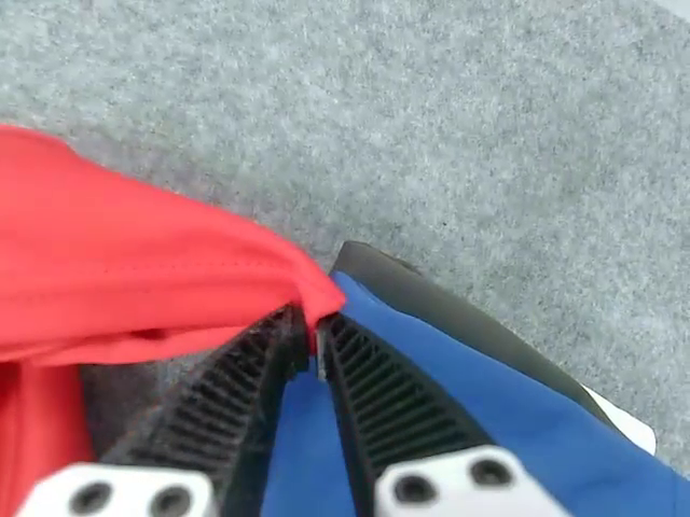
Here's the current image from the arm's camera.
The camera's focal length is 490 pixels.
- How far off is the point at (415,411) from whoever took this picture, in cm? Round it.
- 9 cm.
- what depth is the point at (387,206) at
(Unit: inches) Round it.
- 8 in.
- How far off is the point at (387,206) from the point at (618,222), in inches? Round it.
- 5 in.
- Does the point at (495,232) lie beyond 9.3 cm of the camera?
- Yes.
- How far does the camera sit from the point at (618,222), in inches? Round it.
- 10 in.
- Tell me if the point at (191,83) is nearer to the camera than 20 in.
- Yes.
